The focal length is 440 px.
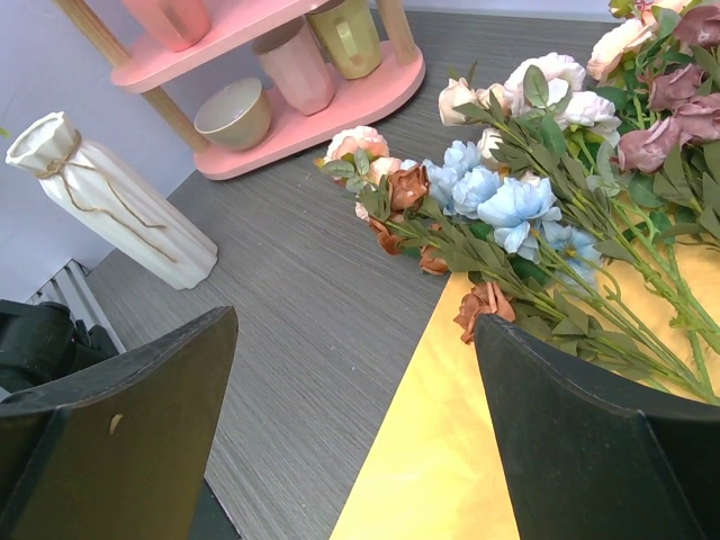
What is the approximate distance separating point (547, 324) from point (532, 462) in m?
0.257

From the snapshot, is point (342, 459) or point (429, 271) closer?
point (342, 459)

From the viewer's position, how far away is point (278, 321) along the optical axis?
49.3 cm

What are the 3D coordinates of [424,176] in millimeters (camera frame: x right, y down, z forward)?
(59, -87, 412)

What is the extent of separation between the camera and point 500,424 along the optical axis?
0.404ft

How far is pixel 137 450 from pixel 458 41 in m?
0.698

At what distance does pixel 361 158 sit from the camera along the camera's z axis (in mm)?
470

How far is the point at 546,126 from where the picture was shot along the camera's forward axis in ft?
1.344

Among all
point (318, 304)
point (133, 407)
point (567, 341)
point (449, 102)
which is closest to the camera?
point (133, 407)

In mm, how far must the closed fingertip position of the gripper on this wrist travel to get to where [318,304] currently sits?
337

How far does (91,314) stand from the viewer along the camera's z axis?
0.644 m

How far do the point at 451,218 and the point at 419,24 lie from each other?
0.450m

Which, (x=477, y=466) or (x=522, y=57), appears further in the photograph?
(x=522, y=57)

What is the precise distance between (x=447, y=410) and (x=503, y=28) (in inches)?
21.21

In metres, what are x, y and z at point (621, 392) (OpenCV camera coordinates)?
(0.048, 0.023, 0.080)

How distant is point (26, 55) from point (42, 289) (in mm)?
368

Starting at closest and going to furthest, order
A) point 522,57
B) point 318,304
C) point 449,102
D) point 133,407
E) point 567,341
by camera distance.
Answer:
point 133,407
point 567,341
point 449,102
point 318,304
point 522,57

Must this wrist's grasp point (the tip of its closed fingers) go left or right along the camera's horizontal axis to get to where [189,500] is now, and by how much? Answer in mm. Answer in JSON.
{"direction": "left", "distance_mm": 41}

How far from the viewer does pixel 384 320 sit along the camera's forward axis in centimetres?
43.7

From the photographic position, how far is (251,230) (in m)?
0.602

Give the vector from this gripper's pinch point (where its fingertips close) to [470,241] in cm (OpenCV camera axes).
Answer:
(9.4, -4.1, 21.8)

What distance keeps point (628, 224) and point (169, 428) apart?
1.260 feet

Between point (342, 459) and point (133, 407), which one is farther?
point (342, 459)

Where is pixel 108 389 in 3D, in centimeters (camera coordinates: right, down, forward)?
(-4.6, 2.2, 7.9)

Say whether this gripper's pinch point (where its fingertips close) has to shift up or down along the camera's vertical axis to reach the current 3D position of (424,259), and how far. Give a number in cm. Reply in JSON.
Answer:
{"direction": "up", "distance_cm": 2.7}

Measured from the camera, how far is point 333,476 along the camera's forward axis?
373 mm

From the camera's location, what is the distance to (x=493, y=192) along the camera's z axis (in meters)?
0.392
